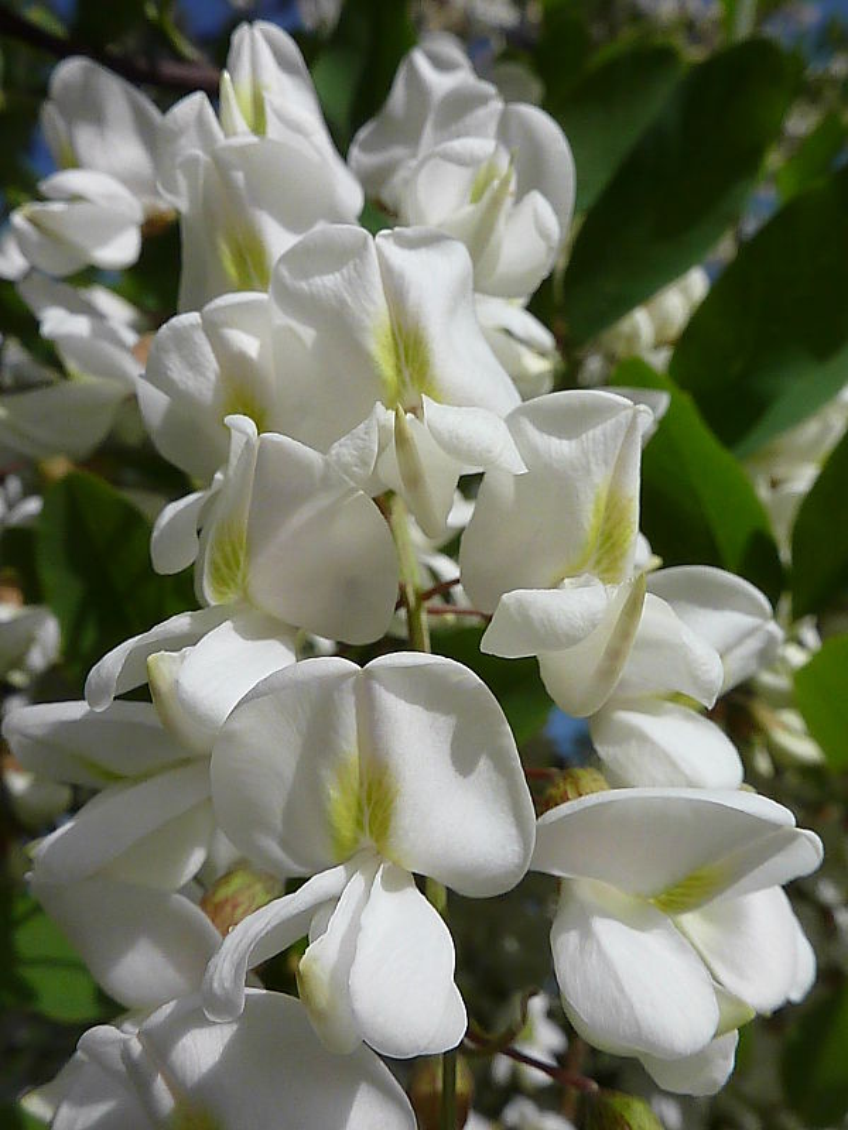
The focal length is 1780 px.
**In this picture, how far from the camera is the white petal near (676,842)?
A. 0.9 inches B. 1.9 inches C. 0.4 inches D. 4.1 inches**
D

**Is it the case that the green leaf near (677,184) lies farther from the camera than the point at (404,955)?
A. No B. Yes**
B

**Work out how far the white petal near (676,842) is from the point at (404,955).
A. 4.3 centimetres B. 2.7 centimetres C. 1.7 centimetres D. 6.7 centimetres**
C

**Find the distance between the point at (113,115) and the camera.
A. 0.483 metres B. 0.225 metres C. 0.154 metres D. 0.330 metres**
C

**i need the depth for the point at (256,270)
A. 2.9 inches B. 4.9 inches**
B

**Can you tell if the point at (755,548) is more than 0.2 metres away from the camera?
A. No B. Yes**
A

